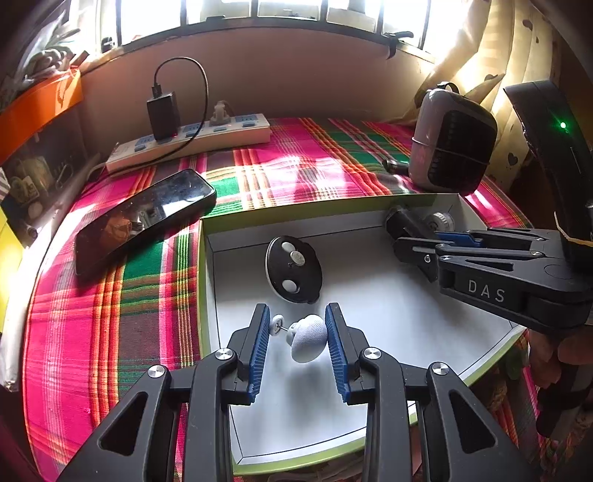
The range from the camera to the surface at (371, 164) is 281 millimetres.
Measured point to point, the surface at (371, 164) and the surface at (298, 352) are 264 millimetres apart.
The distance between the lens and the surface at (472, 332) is 132 millimetres.
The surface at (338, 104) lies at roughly 424 millimetres from the camera.
